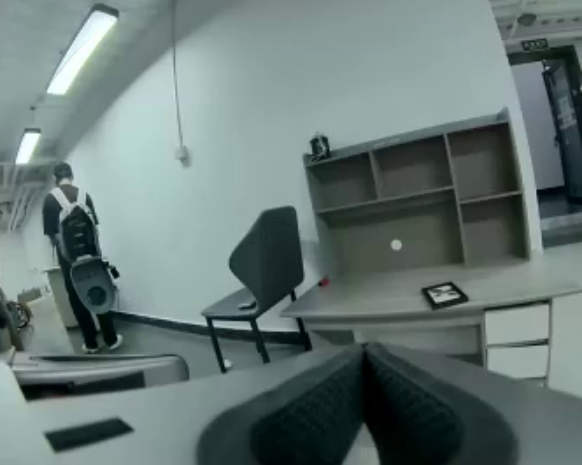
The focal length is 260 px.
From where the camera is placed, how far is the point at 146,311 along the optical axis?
2525 mm

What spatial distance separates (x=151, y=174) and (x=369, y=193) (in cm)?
173.7

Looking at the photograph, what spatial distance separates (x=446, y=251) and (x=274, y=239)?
0.75 metres

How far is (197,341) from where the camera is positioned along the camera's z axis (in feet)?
6.55

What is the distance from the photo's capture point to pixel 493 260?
2.824 feet

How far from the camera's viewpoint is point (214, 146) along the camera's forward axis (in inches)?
63.84

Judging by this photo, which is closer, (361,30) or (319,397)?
(319,397)

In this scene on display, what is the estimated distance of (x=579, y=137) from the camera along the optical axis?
2.10 meters

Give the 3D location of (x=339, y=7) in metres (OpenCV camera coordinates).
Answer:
(0.173, -1.120, 1.053)

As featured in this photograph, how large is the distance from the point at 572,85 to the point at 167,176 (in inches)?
193.26

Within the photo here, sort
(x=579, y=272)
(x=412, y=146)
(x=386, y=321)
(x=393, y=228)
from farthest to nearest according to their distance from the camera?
(x=579, y=272) > (x=393, y=228) > (x=412, y=146) > (x=386, y=321)

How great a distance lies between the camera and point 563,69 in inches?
78.62

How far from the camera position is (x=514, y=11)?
4.852 feet

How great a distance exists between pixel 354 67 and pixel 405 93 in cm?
28.3

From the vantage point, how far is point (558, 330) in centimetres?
104.8

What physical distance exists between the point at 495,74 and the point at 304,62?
0.92 metres

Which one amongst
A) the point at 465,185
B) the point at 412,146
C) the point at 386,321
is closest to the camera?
the point at 386,321

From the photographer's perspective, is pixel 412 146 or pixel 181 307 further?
pixel 181 307

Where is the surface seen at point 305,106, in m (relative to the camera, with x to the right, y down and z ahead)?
(0.052, -0.627, 1.244)

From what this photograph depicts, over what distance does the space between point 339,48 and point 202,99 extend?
0.96m

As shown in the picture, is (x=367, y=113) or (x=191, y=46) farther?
(x=191, y=46)

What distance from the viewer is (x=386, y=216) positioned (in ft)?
3.73

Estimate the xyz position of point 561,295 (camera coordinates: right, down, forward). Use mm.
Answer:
(709, 192, 464)
